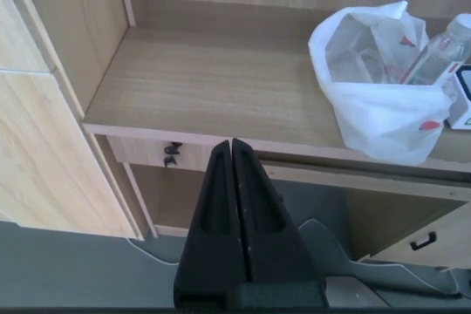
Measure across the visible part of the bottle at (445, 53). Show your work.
Physical size ≈ 5.2 cm
Opposite edges: (430, 40), (459, 66)
Apparent size = √((459 − 430)² + (66 − 40)²) = 39 px
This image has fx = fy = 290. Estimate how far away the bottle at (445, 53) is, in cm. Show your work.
Depth = focal length × physical size / apparent size = 290 × 5.2 / 39 = 38.7 cm
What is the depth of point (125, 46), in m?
0.60
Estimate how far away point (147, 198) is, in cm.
82.1
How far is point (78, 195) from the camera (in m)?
0.72
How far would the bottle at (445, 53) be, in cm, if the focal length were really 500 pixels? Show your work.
Depth = focal length × physical size / apparent size = 500 × 5.2 / 39 = 66.7 cm
